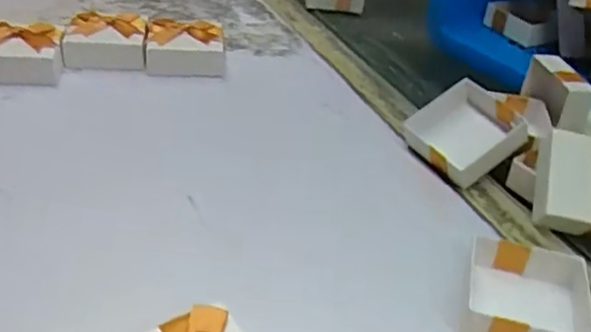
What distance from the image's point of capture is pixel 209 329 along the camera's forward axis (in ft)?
1.10

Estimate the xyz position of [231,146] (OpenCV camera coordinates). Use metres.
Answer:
(-0.065, -0.020, 0.671)

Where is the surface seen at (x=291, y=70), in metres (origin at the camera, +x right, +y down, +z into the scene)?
(-0.004, -0.100, 0.683)

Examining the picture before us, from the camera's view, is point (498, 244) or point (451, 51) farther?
point (451, 51)

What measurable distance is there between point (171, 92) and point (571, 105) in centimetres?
36.5

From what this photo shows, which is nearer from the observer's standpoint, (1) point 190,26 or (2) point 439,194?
(2) point 439,194

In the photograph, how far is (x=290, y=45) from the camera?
2.348 feet

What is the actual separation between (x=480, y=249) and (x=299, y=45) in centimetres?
36.8

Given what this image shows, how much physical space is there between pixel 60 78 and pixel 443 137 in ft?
1.16

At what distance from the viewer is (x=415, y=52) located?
0.78m

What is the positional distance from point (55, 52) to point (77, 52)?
2.2 cm

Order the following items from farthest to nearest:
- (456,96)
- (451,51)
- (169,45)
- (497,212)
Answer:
(451,51), (169,45), (456,96), (497,212)

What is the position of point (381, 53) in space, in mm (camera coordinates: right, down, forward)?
(91, -118, 682)

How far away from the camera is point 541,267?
41.0 cm

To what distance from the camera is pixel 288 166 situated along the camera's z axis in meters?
0.68

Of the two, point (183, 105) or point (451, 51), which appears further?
point (451, 51)

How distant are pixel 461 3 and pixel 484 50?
72 millimetres

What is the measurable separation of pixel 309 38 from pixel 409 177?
261 millimetres

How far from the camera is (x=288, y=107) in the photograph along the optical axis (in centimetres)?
66.2

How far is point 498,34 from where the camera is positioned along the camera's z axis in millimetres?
716

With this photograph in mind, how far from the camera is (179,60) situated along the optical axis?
0.62m

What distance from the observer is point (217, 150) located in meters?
0.67

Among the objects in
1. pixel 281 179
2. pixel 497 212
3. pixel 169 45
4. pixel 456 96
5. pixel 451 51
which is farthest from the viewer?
pixel 451 51
